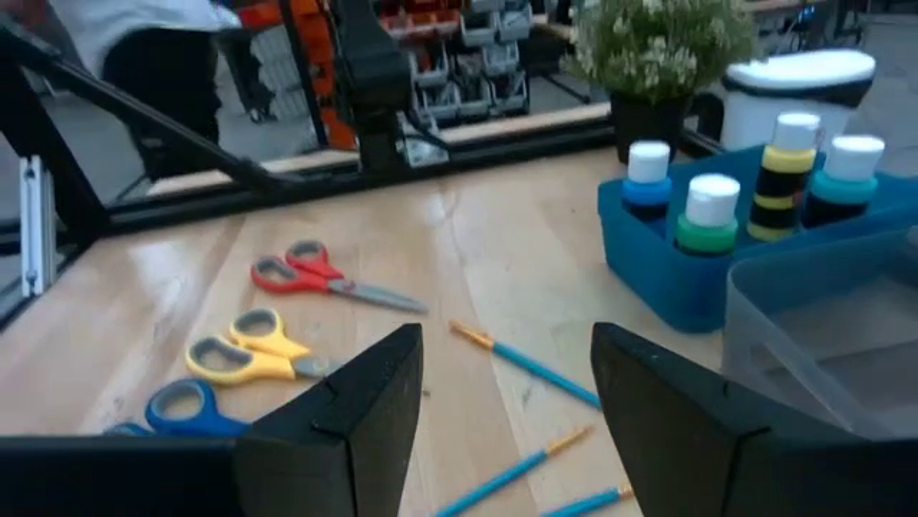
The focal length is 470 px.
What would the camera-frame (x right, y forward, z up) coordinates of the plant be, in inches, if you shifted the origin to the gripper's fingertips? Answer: [6.7, 12.4, 8.5]
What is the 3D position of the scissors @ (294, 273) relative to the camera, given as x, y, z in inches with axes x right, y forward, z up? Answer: [-6.0, 16.7, -0.4]
